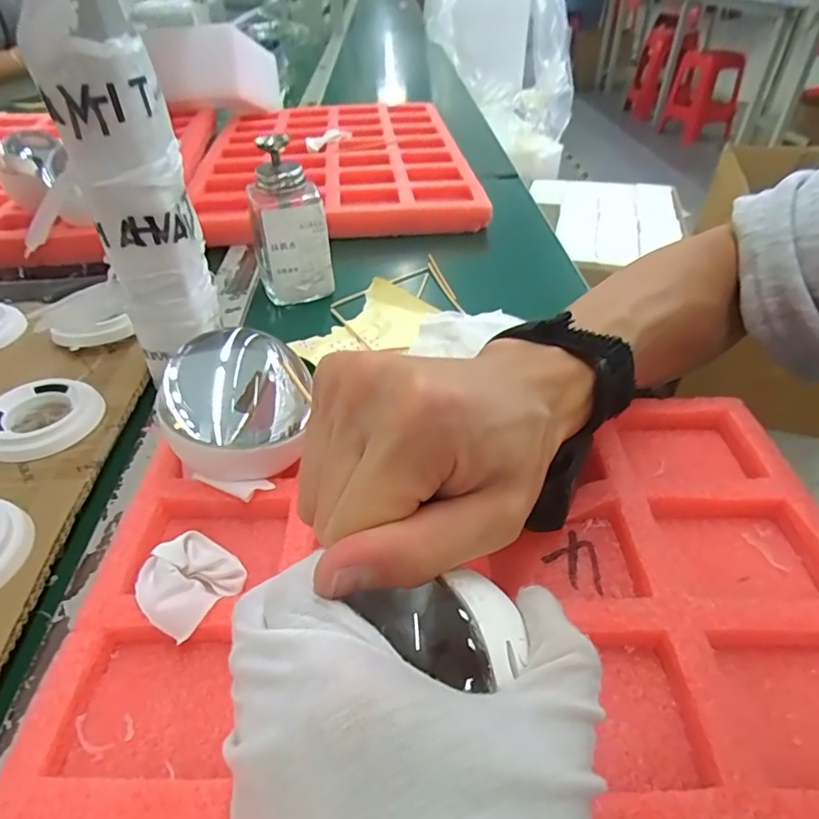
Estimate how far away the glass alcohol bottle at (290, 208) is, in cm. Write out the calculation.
Edges: (272, 132), (299, 304)
True span ≈ 14.4 cm
Span in pixels = √((299 − 272)² + (304 − 132)²) = 174 px
Focal length ≈ 550 px
Depth = focal length × true span ÷ span in pixels = 550 × 14.4 ÷ 174 = 45.5 cm
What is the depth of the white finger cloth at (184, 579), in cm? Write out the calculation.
Edges: (148, 619), (227, 549)
True span ≈ 4.5 cm
Span in pixels = √((227 − 148)² + (619 − 549)²) = 106 px
Depth = focal length × true span ÷ span in pixels = 550 × 4.5 ÷ 106 = 23.3 cm
